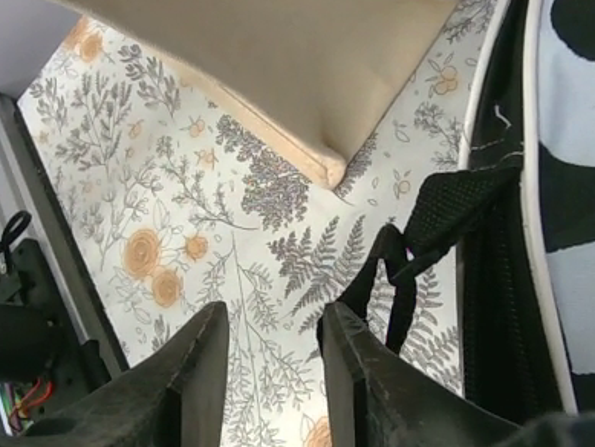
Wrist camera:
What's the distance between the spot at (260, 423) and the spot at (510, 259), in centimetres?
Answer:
approximately 27.1 cm
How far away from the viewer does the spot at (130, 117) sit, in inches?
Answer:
approximately 19.8 in
